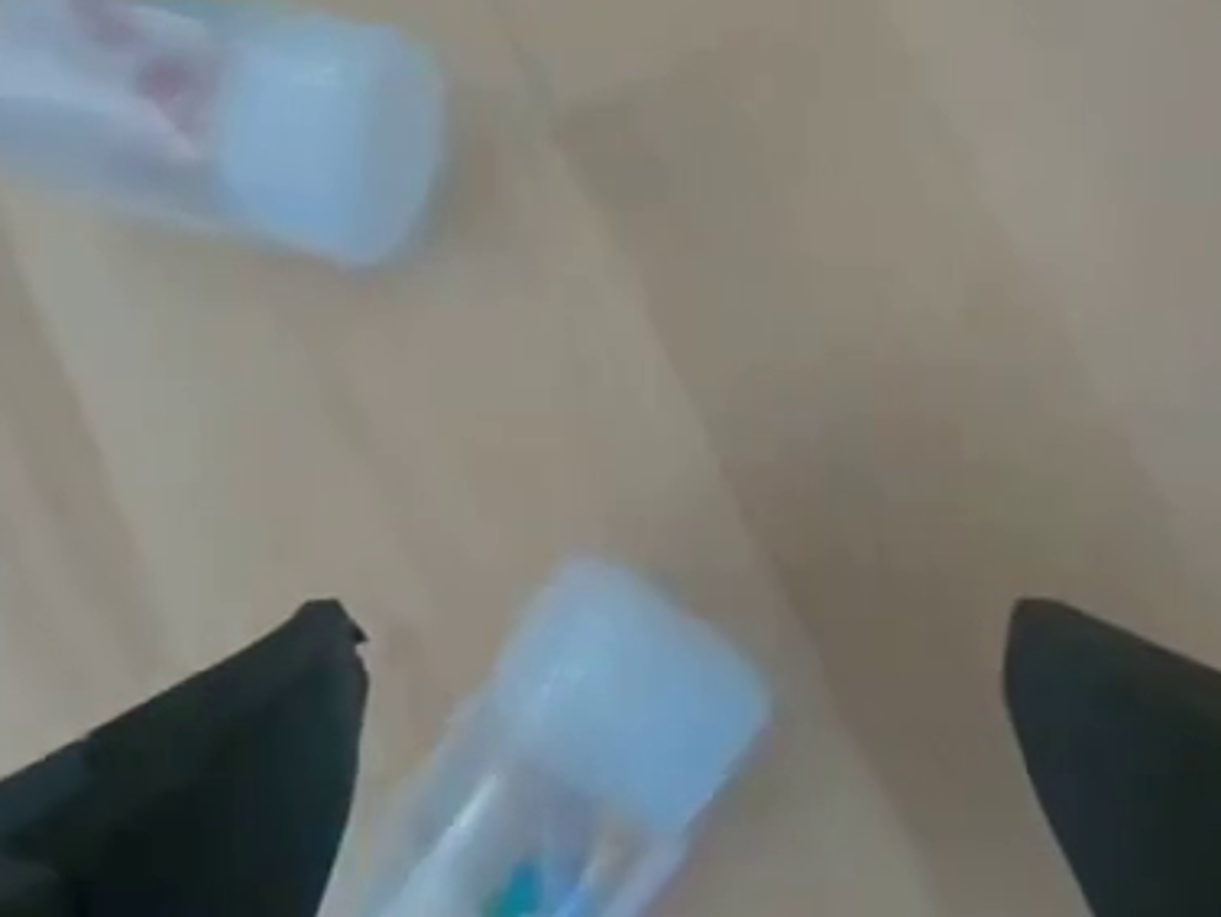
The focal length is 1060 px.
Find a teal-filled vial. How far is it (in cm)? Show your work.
Pixel: (548, 808)
Endpoints: (428, 772), (643, 912)
Span in the image = √((643 − 428)² + (912 − 772)²) = 257 px
Real span ≈ 3.1 cm
Depth = focal length × real span ÷ span in the image = 1060 × 3.1 ÷ 257 = 12.8 cm
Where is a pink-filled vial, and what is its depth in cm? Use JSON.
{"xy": [195, 105], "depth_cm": 13.6}
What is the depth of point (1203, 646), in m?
0.126
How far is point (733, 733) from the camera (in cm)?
12.4
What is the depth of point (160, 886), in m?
0.063
